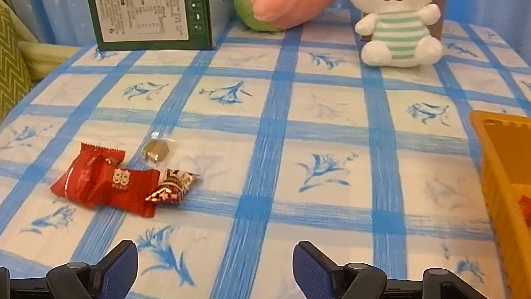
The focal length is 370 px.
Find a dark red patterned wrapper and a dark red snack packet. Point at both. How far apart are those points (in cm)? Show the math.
Dark red patterned wrapper: at (173, 187), depth ≈ 31.9 cm
Dark red snack packet: at (118, 187), depth ≈ 31.1 cm
Difference in the image plane ≈ 4.7 cm
Depth difference = 31.9 − 31.1 = 0.8 cm
Straight-line distance = √(difference in the image plane² + depth difference²) = √(4.7² + 0.8²) = 4.8 cm
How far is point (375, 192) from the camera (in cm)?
30.9
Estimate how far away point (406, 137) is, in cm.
35.6
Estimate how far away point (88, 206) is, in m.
0.33
